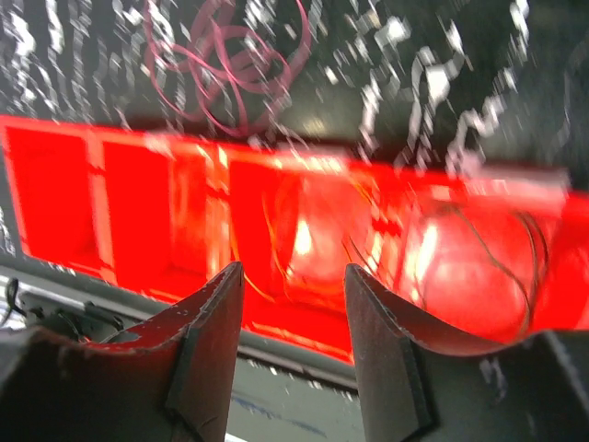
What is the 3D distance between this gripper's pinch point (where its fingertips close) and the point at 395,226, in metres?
0.092

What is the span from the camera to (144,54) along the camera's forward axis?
343 millimetres

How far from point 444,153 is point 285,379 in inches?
11.03

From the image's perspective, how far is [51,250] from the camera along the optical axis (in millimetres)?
393

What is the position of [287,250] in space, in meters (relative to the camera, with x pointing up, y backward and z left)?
(-0.024, -0.338, 0.010)

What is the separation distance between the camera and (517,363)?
39 mm

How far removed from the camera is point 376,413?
9.4 centimetres

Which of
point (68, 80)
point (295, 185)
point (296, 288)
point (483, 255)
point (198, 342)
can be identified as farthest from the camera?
point (68, 80)

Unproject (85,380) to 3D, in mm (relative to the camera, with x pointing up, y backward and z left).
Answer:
(-19, -44, 26)

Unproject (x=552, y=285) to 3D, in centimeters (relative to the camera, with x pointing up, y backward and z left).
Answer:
(-4.2, -24.3, -17.3)

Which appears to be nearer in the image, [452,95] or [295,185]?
[452,95]

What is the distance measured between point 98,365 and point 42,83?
48.3 centimetres

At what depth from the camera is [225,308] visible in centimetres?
10.9

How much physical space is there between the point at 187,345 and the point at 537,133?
26.5 centimetres

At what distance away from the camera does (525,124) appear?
0.244 meters

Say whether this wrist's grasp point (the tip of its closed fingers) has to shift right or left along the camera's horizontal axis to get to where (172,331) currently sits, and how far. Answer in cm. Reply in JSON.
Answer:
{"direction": "left", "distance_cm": 2.6}

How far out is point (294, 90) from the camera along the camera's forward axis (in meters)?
0.298

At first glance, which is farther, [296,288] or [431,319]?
[296,288]

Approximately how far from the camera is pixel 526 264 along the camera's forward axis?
26.3 cm

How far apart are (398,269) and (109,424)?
196 millimetres

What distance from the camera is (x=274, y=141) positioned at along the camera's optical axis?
31.7cm

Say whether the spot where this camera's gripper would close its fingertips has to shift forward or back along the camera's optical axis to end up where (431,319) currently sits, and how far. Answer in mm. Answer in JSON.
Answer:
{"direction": "back", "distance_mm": 59}

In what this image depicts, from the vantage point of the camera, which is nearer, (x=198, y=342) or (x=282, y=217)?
(x=198, y=342)

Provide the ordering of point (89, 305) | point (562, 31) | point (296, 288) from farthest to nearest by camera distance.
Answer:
point (89, 305) → point (296, 288) → point (562, 31)

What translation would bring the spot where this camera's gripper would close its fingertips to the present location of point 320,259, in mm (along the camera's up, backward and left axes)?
(-12, -180, -22)

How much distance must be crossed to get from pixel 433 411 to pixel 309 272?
27.8 cm

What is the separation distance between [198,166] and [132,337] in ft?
0.963
